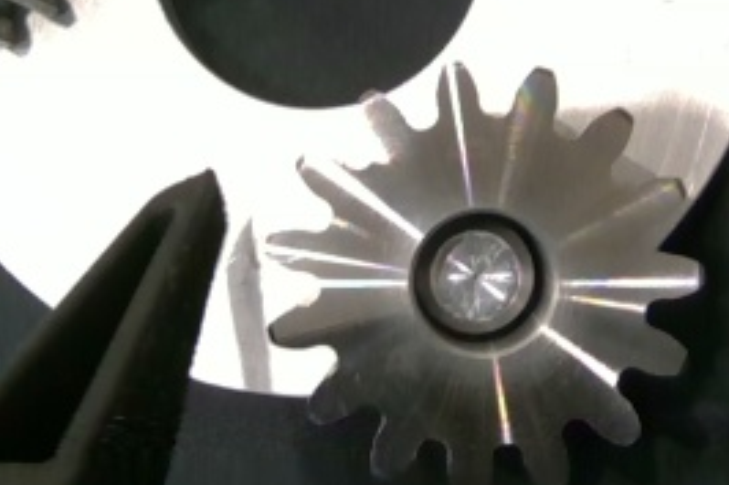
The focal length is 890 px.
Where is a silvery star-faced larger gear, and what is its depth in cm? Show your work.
Pixel: (486, 261)
Endpoints: (319, 291), (696, 267)
Apparent span = sqrt((696 - 319)^2 + (291 - 267)^2) = 378 px
Physical span: about 4.4 cm
Distance = focal length * physical span / apparent span = 890 * 4.4 / 378 = 10.4 cm
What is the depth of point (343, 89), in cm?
14.0
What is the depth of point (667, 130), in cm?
13.4
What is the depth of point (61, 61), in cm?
13.3
